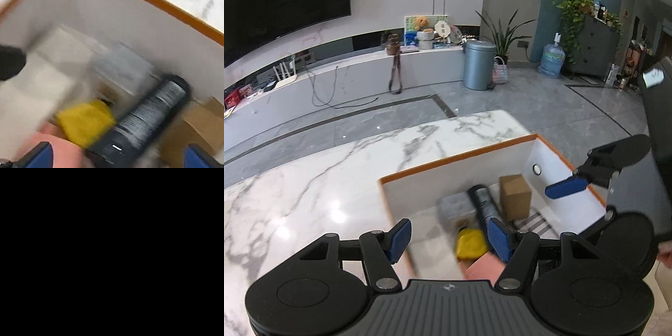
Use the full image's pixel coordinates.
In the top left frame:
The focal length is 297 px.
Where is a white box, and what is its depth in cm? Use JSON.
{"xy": [33, 89], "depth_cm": 26.2}
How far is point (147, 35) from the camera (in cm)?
28.7
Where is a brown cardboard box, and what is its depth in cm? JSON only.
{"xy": [207, 128], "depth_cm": 24.6}
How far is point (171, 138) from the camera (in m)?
0.267
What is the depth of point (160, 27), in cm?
27.0
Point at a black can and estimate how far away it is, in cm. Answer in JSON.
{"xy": [144, 121], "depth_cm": 26.6}
